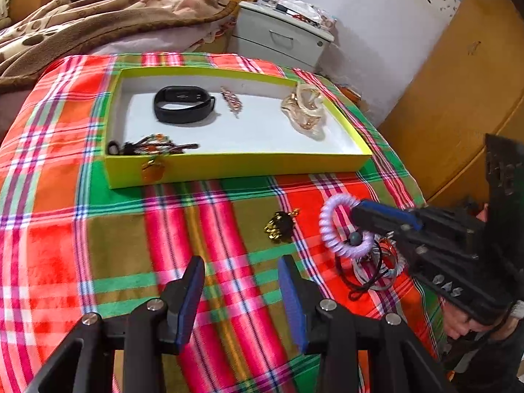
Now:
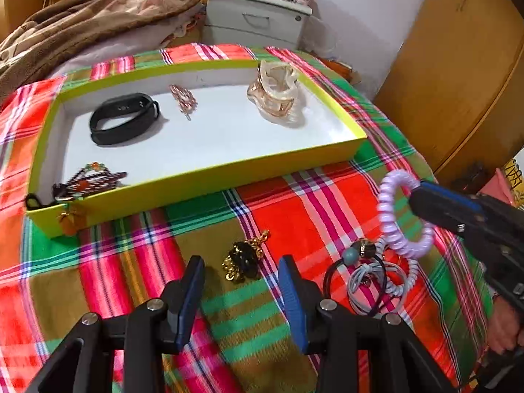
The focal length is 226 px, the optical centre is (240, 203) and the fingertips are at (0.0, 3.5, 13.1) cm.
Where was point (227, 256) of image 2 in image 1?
[270, 221]
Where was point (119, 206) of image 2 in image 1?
[189, 169]
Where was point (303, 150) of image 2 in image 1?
[328, 155]
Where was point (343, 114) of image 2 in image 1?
[355, 135]
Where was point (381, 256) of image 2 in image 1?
[378, 241]
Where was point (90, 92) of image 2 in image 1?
[149, 76]
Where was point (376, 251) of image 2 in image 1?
[375, 237]
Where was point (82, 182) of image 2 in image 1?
[149, 146]
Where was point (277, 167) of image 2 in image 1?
[305, 165]
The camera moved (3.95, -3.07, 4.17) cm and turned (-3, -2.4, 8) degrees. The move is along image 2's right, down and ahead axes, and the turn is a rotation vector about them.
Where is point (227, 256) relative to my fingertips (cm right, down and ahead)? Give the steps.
In image 1: (270, 221)
Lens distortion: small
Corrected for the turn = (270, 221) rotated by (3, 2.4, -8) degrees = (281, 204)
Parallax in x = 281 - 227 = 54 px
Pixels from centre = 281 - 240 = 41 px
Depth = (focal length * move right - pixels from centre * move ahead) / parallax = (226 * 3.95 - 41 * 4.17) / 54 = (892.7 - 170.97) / 54 = 721.73 / 54 = 13.4 cm
Right of the camera ≈ -0.8 cm
Down from the camera ≈ 3.3 cm
From the fingertips = (right, down, depth) - fingertips = (-0.8, 3.3, 13.4) - (0.0, 3.5, 13.1) = (-0.8, -0.2, 0.3) cm
Between the fingers? yes
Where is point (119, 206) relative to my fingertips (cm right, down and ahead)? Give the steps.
In image 1: (189, 169)
Lens distortion: too large to triangulate
Estimated depth ≈ 12.1 cm
Right of the camera ≈ -7.2 cm
Down from the camera ≈ 0.2 cm
From the fingertips = (right, down, depth) - fingertips = (-7.2, 0.2, 12.1) - (0.0, 3.5, 13.1) = (-7.2, -3.3, -1.0) cm
Between the fingers? no
